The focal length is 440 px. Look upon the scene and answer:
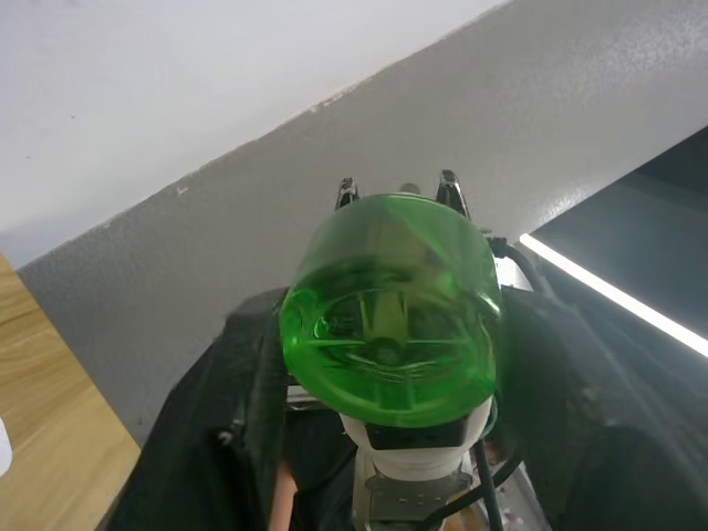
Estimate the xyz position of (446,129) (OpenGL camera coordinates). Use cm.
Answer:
(15.5, 21.2, -70.8)

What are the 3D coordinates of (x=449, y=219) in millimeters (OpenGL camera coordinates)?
(21, 9, -93)

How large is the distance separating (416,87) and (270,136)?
23.8cm

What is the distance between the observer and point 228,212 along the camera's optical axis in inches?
27.05

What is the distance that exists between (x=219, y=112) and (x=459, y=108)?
1.295 feet

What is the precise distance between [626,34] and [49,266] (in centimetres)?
99.2

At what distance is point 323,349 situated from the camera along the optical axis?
8.4 centimetres

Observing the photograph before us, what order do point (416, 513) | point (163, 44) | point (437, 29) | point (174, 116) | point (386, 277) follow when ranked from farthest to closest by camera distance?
point (437, 29)
point (174, 116)
point (163, 44)
point (416, 513)
point (386, 277)

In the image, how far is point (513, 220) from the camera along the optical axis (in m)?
0.77

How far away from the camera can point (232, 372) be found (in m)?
0.07

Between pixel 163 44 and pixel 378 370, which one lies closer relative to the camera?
pixel 378 370

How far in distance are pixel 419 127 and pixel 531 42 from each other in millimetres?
223

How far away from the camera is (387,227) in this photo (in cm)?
8.6

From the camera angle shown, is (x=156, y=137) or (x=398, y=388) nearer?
(x=398, y=388)

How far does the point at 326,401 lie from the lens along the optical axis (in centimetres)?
8.8

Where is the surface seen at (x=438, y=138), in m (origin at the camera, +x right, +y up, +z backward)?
(0.143, 0.199, -0.711)

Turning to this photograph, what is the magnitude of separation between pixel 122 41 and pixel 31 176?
17.9cm

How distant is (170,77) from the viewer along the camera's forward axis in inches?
13.51

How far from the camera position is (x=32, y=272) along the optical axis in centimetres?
65.6

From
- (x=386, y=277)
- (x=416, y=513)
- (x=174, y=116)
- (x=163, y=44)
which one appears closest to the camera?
(x=386, y=277)

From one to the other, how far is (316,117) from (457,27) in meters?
0.27

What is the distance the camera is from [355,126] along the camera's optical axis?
683 millimetres
